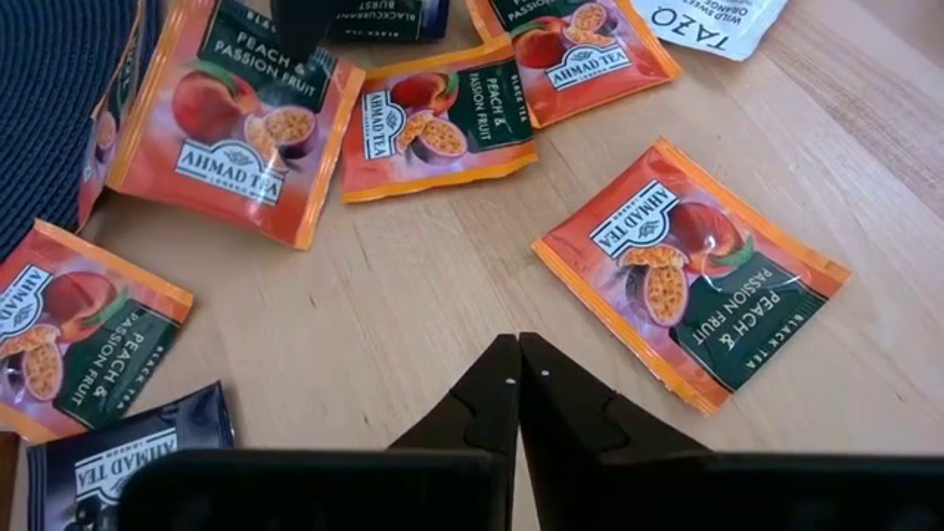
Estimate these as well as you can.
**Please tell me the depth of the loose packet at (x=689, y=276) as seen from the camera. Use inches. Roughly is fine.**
Looks like 6 inches.

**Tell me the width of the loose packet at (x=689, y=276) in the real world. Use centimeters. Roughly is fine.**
That'd be about 7 centimeters.

